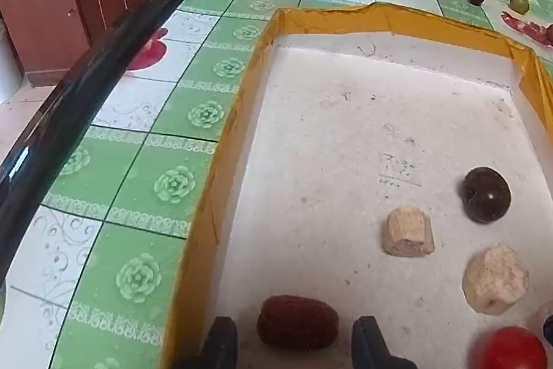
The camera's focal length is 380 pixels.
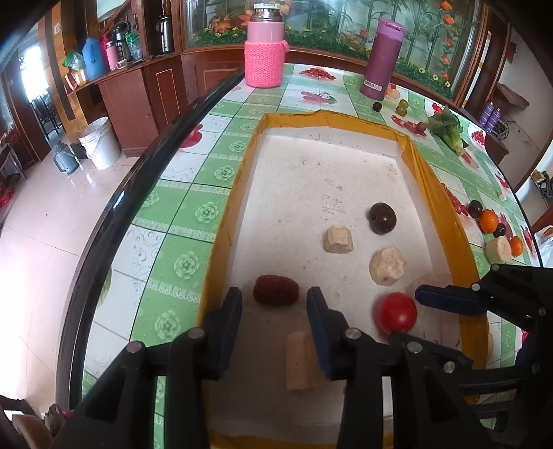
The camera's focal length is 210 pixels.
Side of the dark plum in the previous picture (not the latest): right.
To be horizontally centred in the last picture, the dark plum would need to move left.
